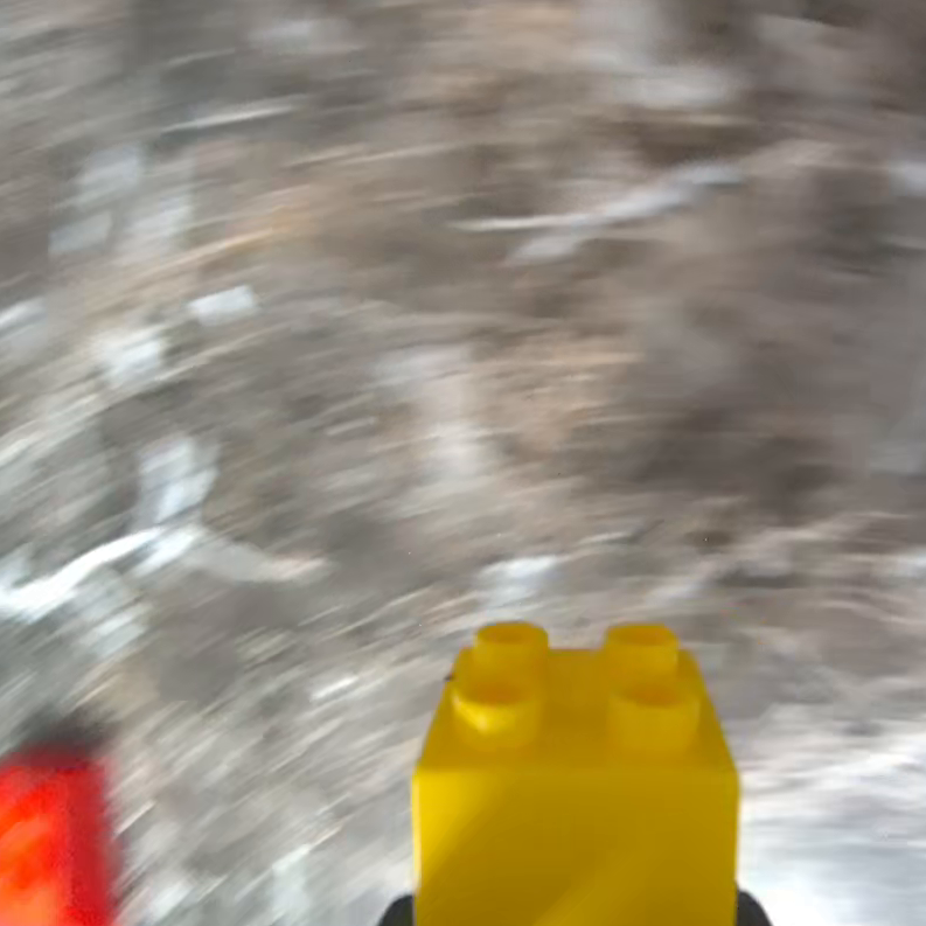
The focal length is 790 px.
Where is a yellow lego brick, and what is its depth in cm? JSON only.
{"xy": [575, 771], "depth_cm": 7.6}
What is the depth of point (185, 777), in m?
0.214
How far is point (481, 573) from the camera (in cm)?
18.9
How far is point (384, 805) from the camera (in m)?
0.198
